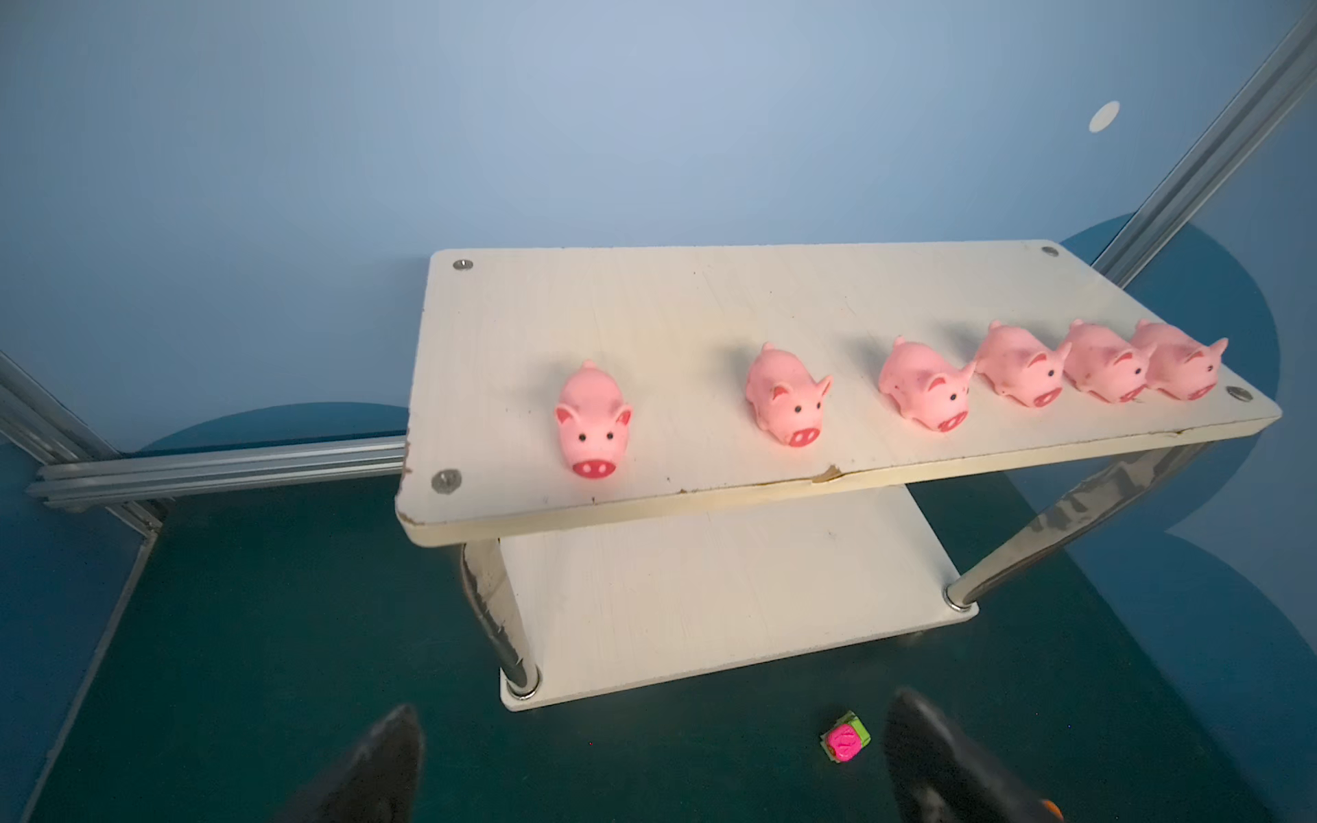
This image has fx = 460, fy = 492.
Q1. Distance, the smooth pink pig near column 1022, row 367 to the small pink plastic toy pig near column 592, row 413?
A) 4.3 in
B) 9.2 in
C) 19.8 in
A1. B

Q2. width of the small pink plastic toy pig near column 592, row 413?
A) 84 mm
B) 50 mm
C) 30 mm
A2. C

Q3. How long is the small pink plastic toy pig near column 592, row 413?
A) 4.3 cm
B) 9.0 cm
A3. A

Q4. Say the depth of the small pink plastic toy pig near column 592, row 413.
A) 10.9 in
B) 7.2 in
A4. B

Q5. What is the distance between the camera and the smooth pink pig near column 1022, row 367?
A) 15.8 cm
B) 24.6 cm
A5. B

